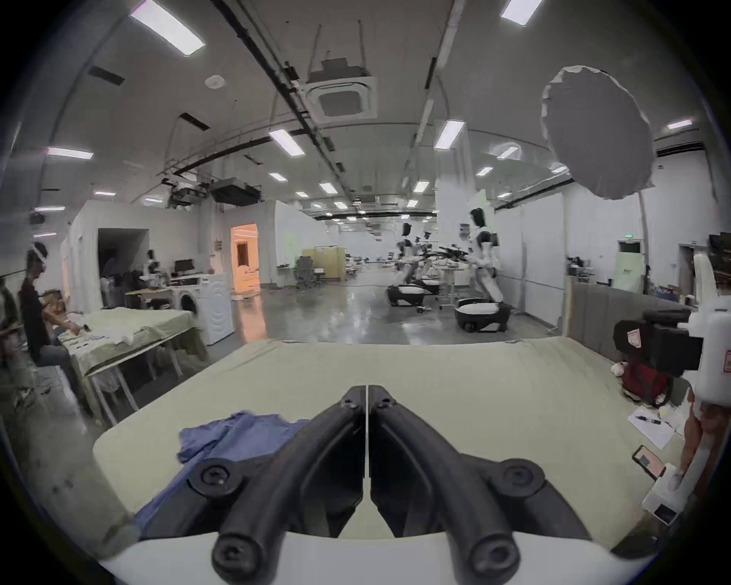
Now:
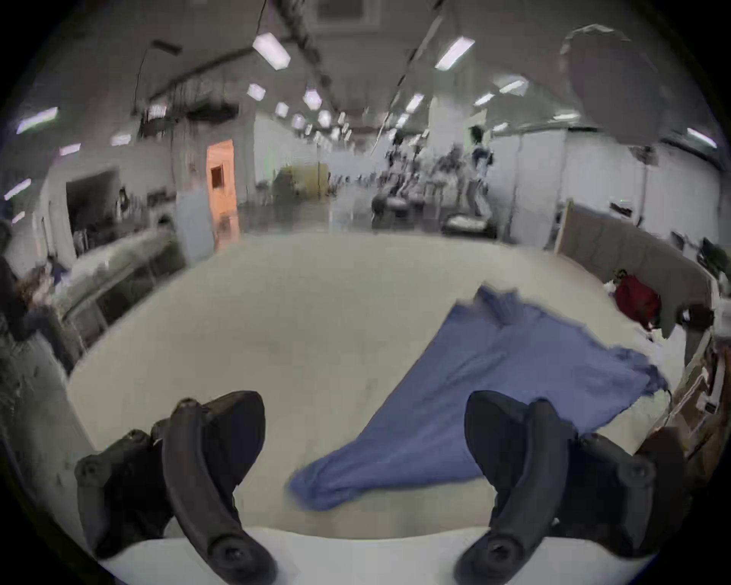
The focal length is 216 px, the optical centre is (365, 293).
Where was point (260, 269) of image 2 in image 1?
[266, 388]
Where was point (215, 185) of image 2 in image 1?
[240, 263]
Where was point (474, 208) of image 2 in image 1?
[485, 291]
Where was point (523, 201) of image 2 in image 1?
[532, 273]
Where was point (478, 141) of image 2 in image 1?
[481, 224]
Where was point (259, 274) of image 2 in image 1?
[264, 394]
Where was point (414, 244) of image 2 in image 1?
[413, 359]
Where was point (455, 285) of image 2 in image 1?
[440, 415]
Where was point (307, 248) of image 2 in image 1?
[310, 365]
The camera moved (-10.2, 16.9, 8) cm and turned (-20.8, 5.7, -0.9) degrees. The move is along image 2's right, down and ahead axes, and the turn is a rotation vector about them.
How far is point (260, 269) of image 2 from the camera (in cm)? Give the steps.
In image 1: (266, 388)
Lens distortion: too large to triangulate
Depth ≈ 69.8 cm
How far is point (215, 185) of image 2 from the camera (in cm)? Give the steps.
In image 1: (240, 263)
Lens distortion: too large to triangulate
Depth ≈ 551.9 cm
